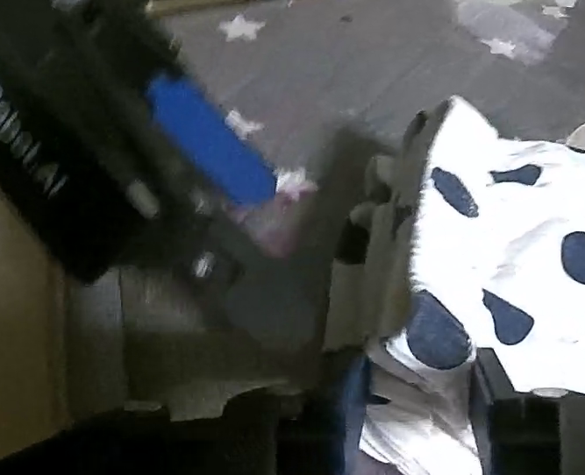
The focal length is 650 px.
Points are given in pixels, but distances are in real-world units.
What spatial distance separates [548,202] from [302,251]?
91mm

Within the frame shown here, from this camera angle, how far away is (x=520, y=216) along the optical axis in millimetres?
205

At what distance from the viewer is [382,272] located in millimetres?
175

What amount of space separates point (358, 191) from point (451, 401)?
14.1 cm

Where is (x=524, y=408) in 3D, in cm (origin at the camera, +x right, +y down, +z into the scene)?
(3.6, 2.8, 9.6)

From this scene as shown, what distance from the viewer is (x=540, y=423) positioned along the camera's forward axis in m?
0.092

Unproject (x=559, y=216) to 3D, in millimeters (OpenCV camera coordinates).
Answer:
(90, -7, 207)

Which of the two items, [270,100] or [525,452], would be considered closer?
[525,452]

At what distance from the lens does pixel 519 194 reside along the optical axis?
0.209 metres

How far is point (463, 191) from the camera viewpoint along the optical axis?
19.9cm

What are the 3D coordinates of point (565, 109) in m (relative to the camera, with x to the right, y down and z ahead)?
(0.152, -0.072, 0.339)

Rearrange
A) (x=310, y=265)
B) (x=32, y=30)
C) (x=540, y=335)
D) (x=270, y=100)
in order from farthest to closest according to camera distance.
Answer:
1. (x=270, y=100)
2. (x=310, y=265)
3. (x=540, y=335)
4. (x=32, y=30)

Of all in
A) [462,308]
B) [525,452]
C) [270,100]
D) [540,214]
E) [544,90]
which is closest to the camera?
[525,452]

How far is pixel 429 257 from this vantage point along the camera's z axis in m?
0.160

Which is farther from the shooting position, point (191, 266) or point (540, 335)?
point (540, 335)

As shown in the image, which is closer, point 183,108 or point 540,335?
point 540,335

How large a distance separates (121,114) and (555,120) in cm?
27.2

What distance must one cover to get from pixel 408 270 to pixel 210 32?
233 millimetres

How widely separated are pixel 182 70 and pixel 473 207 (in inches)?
4.30

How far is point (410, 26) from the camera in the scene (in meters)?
0.379

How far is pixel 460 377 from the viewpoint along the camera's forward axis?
0.449 feet

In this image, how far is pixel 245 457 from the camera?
81mm

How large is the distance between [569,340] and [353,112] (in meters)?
0.167
